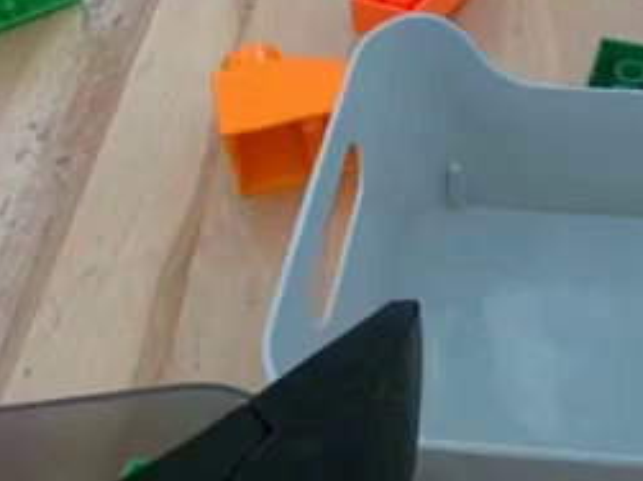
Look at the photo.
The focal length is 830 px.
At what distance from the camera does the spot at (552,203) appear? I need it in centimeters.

27.9 centimeters

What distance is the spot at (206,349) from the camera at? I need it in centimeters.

27.5 centimeters

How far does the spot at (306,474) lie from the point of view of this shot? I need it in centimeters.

6.5 centimeters

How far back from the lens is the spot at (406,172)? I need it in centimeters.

26.5 centimeters

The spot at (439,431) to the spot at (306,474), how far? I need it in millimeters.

181 millimeters

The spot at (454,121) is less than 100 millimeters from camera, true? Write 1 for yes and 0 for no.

0

